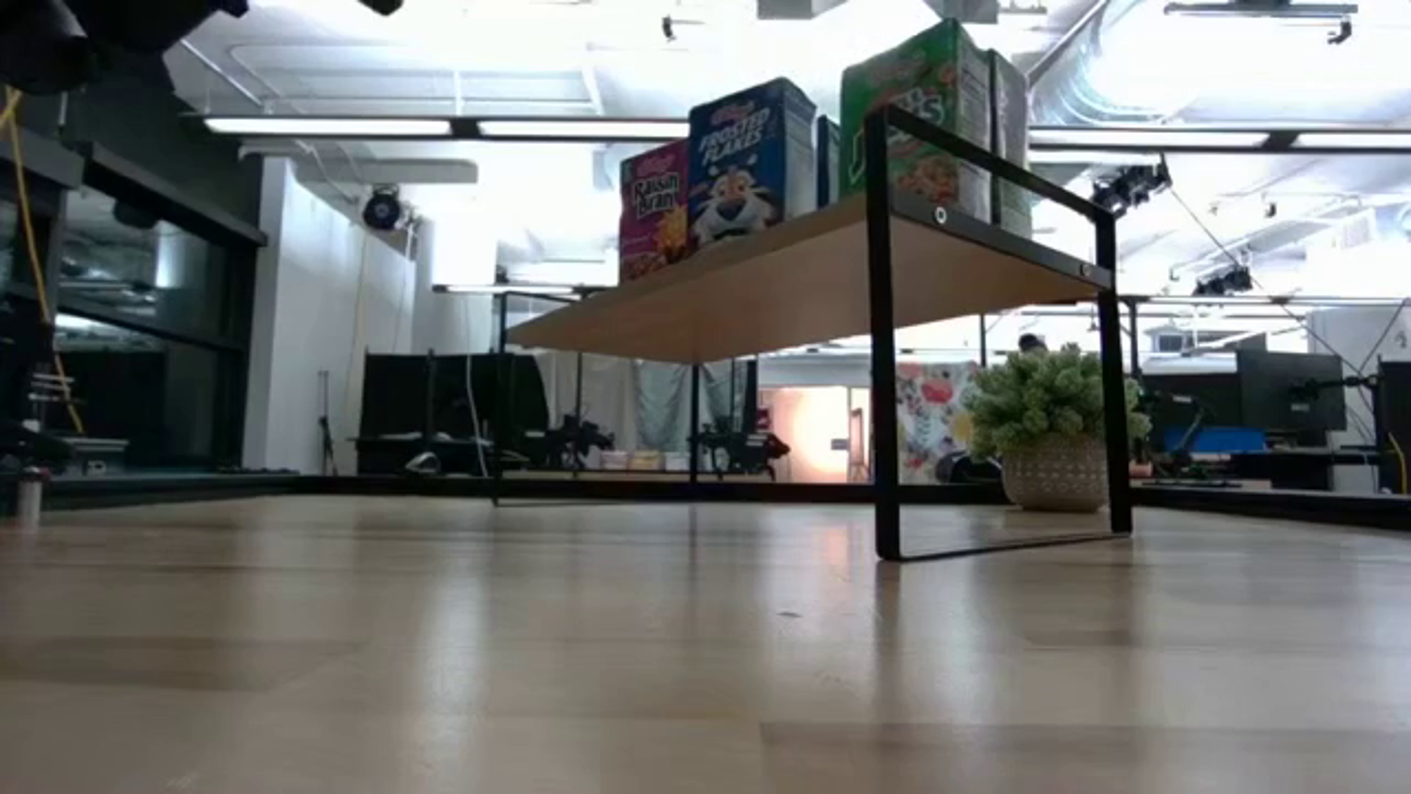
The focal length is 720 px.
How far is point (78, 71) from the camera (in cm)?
42.4
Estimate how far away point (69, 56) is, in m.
0.41
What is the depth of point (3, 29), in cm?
37.7
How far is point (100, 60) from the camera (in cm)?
41.4
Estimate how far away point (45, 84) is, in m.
0.42
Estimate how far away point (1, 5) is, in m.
0.38
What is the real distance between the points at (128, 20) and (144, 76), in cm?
2.9
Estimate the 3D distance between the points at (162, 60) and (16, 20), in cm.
6.5
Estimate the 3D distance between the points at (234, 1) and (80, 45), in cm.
9.7
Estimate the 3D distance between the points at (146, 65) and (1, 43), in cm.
6.1
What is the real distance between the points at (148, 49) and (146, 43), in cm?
0.7
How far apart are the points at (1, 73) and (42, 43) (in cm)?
3.7
